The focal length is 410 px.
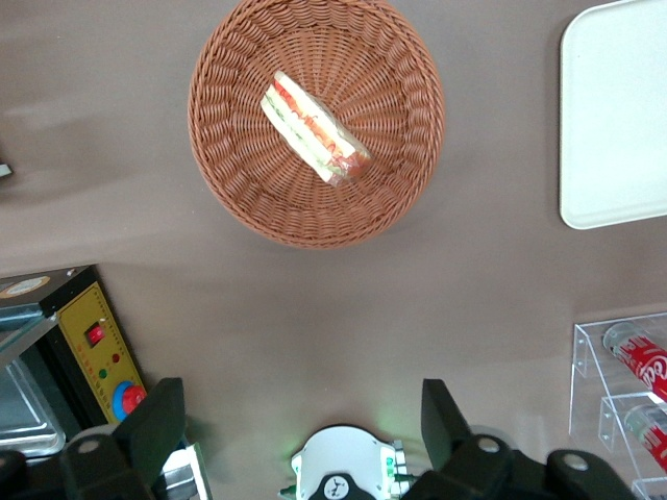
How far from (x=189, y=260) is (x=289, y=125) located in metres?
0.273

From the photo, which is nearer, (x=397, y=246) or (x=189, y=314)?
(x=397, y=246)

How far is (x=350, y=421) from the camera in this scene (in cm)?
71.2

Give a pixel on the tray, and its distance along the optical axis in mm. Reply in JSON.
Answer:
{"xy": [609, 115], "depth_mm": 498}

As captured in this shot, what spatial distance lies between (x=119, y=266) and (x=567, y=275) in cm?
66.3

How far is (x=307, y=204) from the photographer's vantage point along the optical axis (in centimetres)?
54.2

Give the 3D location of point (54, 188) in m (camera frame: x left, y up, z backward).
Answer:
(0.393, 0.094, -0.560)

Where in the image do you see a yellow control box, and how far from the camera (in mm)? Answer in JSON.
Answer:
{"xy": [99, 349], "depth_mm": 580}

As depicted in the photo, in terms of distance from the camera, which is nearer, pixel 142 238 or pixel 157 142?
pixel 157 142

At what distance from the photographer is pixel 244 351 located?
2.157ft

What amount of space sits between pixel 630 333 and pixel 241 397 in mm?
621

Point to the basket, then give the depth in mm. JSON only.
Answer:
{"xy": [240, 177], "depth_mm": 522}

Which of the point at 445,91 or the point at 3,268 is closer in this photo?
the point at 445,91

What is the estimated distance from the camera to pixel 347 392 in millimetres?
683

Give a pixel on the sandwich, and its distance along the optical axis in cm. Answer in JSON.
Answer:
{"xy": [313, 129], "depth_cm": 42.2}

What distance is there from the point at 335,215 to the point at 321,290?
12.8 centimetres

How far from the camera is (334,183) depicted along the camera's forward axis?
0.409 meters

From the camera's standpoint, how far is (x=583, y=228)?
0.547m

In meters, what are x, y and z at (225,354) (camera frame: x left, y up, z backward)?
(0.181, -0.163, -0.661)

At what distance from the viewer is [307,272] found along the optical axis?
23.54 inches

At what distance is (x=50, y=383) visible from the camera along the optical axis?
1.685 feet
